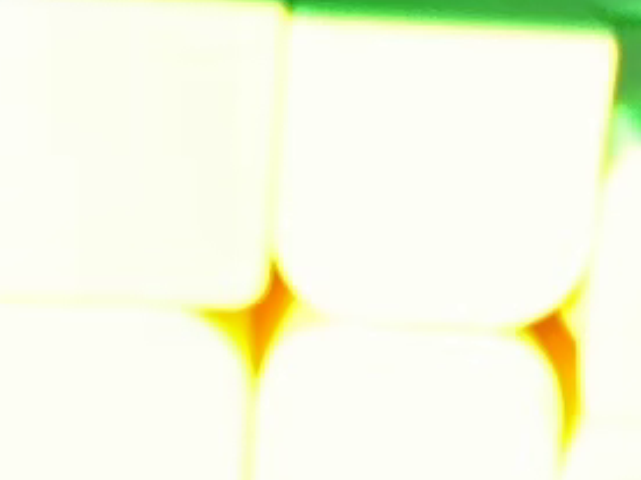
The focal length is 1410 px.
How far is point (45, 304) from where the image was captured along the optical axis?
84 millimetres

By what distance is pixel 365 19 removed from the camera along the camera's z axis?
3.08 inches

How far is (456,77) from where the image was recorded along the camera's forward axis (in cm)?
7.9

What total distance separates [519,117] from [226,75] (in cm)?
1.7

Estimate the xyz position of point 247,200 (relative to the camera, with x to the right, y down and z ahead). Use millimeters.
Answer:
(-4, -2, 82)

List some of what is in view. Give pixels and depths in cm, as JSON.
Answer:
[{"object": "small stickerless plastic puzzle cube", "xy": [409, 304], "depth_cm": 8.4}]

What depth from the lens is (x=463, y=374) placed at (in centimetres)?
8.6

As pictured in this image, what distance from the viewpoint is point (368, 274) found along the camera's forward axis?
3.29 inches

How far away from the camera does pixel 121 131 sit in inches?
3.15

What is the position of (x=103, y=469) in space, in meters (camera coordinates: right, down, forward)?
(-0.013, 0.014, 0.088)

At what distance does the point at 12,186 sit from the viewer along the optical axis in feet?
0.27

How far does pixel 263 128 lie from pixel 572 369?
0.03 meters

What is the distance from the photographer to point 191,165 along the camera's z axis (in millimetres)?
81
